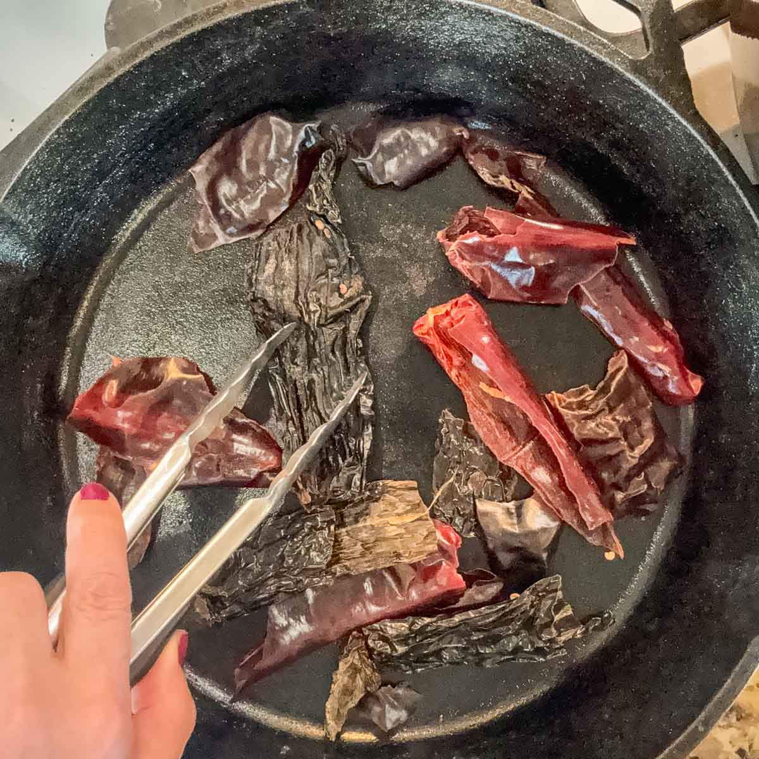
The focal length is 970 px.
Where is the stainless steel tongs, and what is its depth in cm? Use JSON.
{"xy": [230, 530], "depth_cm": 33.3}
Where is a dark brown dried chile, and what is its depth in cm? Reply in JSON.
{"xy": [319, 345], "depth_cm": 38.4}
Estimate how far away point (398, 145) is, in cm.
39.3
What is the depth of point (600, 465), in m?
0.388
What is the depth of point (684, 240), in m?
0.382
